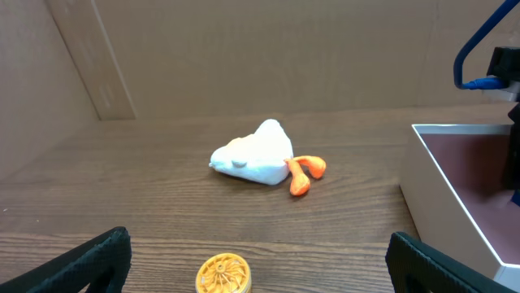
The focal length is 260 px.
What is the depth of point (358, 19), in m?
0.50
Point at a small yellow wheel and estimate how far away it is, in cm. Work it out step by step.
Position in the image: (223, 276)
Edge pixels: (197, 273), (250, 273)
Size in pixels = 250 - 197 = 53 px
True size ≈ 5.0 cm
Distance = focal length · true size / size in pixels = 260 · 5.0 / 53 = 24.5 cm
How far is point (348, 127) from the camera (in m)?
0.52
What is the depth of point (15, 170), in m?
0.50
